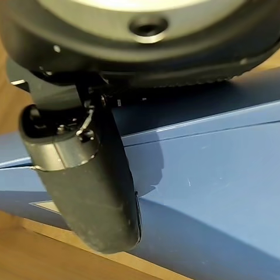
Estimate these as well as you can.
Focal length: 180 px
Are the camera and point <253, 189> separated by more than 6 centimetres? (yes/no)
yes
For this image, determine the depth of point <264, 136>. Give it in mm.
about 82 millimetres
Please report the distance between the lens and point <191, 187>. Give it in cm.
about 10.0 centimetres
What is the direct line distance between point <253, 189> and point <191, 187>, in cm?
about 3.5 centimetres
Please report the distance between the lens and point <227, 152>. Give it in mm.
about 88 millimetres
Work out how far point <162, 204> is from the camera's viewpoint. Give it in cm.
about 10.8 centimetres
